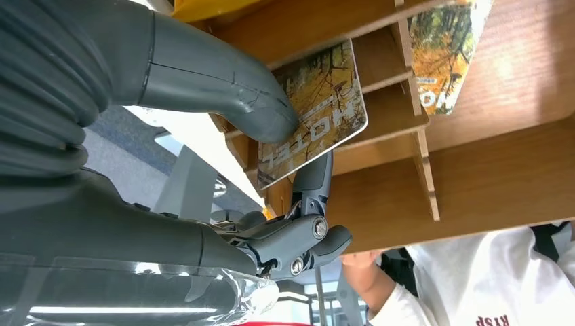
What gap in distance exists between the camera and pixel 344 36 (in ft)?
0.349

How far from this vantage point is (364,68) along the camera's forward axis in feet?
0.391

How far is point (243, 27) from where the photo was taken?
0.453 feet

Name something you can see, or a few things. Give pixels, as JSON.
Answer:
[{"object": "word HOTEL", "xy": [318, 128]}]

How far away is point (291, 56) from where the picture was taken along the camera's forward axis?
115 millimetres

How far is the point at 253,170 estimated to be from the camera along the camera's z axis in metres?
0.147

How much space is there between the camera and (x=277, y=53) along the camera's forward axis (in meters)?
0.118

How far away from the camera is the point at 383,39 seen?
12.2cm
